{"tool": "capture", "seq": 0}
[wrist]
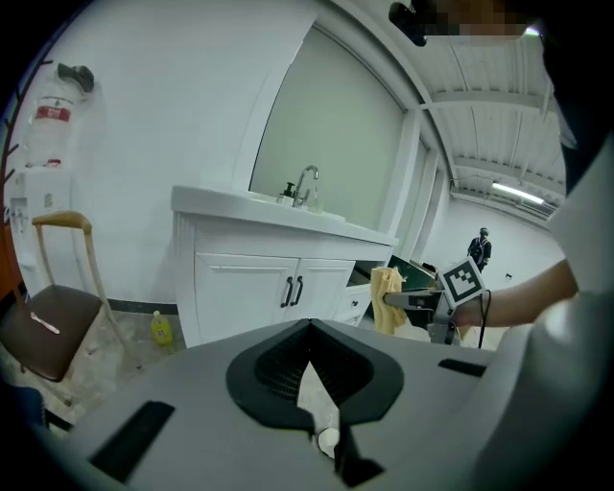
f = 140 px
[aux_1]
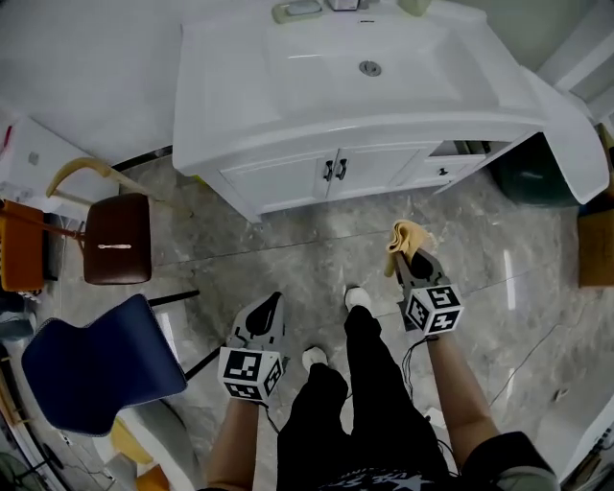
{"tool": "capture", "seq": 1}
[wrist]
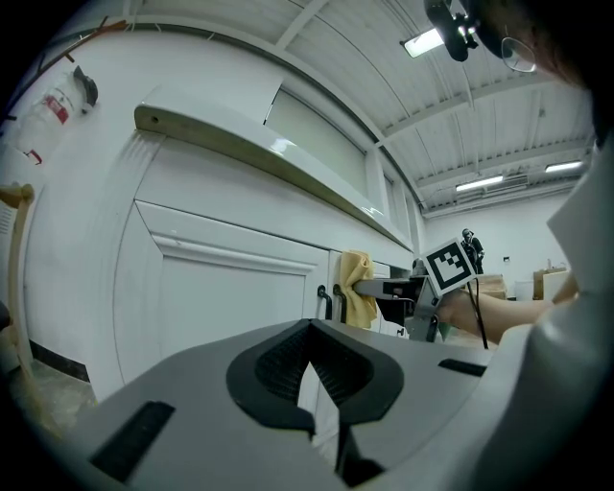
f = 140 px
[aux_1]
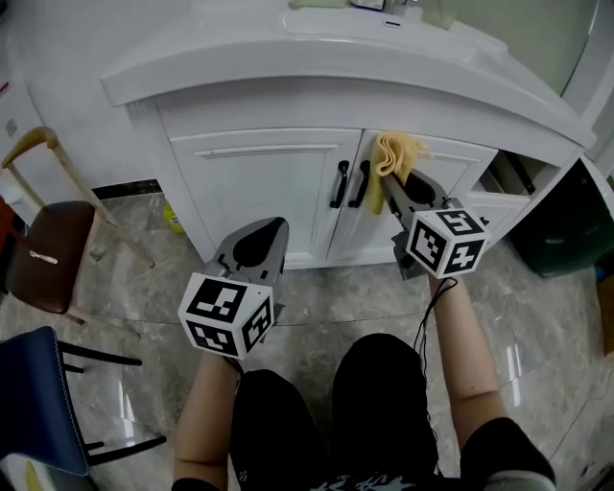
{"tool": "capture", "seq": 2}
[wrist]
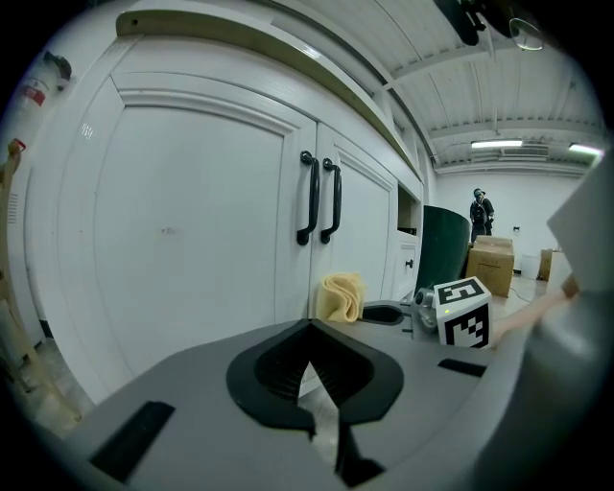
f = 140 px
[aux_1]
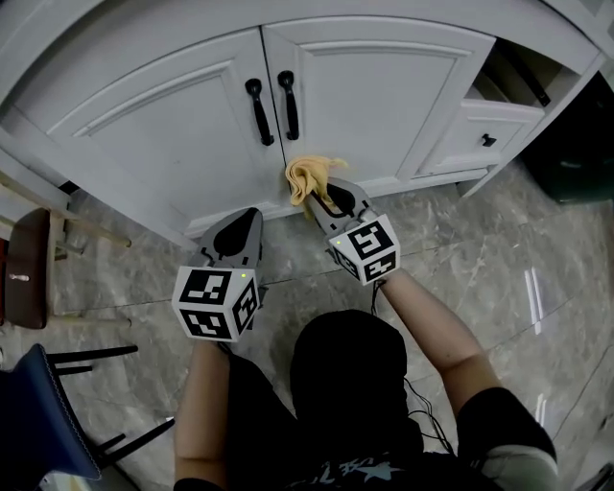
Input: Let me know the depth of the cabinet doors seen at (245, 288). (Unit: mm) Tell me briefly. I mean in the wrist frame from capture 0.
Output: 388 millimetres, roughly.
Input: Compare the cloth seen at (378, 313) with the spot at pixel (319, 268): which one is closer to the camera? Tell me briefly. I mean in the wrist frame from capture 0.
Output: Closer: the cloth seen at (378, 313)
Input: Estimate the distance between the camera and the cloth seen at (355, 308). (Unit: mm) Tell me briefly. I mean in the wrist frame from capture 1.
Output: That's 250 millimetres.
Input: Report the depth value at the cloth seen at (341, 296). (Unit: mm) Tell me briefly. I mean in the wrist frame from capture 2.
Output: It's roughly 164 millimetres from the lens.
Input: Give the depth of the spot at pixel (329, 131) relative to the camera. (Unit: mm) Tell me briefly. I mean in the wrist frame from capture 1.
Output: That's 1565 millimetres.
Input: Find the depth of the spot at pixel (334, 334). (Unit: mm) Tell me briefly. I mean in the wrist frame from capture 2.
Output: About 83 millimetres.
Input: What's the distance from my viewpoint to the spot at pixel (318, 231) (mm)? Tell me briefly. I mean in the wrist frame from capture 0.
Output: About 452 millimetres from the camera.
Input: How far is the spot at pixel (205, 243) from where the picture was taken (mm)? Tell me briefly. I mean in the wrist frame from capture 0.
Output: It's roughly 293 millimetres from the lens.
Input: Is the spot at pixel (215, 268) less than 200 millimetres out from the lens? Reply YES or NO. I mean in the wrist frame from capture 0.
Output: NO
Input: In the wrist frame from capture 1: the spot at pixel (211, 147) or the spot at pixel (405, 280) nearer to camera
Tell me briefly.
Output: Should be the spot at pixel (211, 147).
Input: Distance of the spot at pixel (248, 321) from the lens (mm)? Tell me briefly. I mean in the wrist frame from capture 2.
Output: I'd say 150 millimetres.
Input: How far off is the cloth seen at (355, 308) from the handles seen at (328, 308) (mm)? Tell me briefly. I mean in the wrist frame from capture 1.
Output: They're about 65 millimetres apart.
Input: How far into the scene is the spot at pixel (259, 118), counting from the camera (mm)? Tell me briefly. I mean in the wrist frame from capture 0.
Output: About 620 millimetres from the camera.
